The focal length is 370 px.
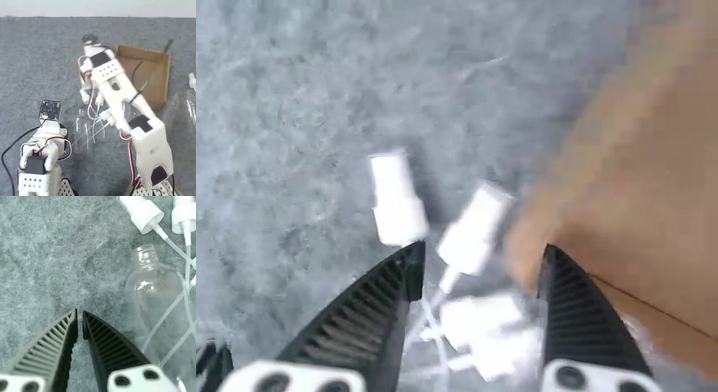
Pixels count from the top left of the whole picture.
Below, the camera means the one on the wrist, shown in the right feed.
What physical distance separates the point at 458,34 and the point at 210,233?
16.5 centimetres

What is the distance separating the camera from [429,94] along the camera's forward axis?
176 millimetres

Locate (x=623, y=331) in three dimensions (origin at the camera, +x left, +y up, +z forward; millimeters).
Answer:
(-39, -33, 91)

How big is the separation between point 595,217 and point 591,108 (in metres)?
0.06

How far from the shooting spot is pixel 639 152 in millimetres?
182

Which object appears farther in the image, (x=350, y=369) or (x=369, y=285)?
(x=369, y=285)

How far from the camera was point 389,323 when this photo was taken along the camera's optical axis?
0.10 m

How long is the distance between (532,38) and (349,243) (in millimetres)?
137

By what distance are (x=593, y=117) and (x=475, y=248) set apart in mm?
87

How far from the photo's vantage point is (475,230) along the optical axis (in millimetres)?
185

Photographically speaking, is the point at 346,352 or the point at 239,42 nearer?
the point at 346,352

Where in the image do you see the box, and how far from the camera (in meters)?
(636, 180), 0.186 meters

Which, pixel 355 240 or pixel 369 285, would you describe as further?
pixel 355 240

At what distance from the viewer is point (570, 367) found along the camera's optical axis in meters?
0.08

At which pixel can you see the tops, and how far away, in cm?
[471, 233], 18.6 cm

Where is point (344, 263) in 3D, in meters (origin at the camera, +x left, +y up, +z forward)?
(0.065, -0.036, 0.201)

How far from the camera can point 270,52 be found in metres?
0.17

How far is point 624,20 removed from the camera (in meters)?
0.16

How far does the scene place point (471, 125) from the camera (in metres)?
0.18
